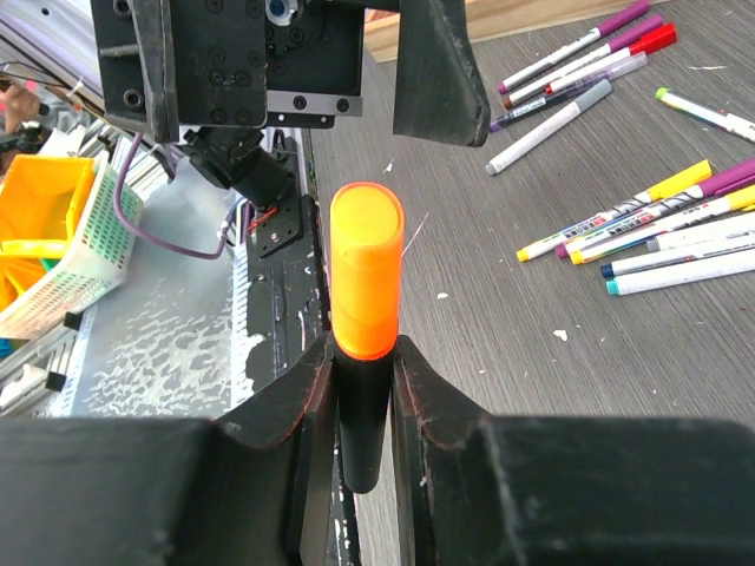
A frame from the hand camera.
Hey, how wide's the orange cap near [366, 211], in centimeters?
Maybe 1.5 cm.
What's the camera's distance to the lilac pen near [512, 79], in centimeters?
Close to 45.7 cm.
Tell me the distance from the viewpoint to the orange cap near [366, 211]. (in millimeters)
It's roughly 95 mm from the lens.
